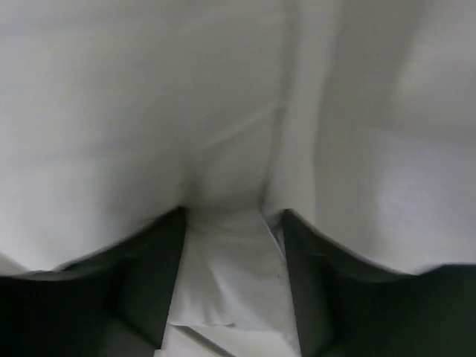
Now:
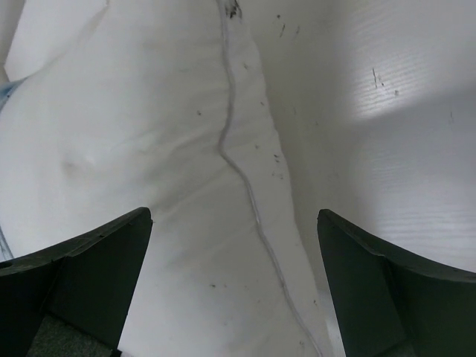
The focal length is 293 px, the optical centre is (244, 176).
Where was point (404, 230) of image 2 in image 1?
hidden
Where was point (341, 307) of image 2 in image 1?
on the gripper
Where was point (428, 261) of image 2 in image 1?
on the gripper
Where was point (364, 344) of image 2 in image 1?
on the gripper
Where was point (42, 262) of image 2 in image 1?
on the gripper
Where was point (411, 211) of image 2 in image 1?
hidden
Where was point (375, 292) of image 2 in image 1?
on the gripper
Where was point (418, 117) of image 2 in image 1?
out of view
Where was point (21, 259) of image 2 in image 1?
on the gripper
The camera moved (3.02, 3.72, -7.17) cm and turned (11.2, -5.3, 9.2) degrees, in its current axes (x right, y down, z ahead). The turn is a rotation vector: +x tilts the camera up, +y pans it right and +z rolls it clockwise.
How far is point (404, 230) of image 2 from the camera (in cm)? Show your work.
Same point in image 1: hidden, so can't triangulate
Estimated depth ≈ 22.7 cm
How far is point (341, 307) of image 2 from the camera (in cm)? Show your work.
Same point in image 1: it moves with the camera, so can't triangulate
Estimated depth ≈ 11.2 cm
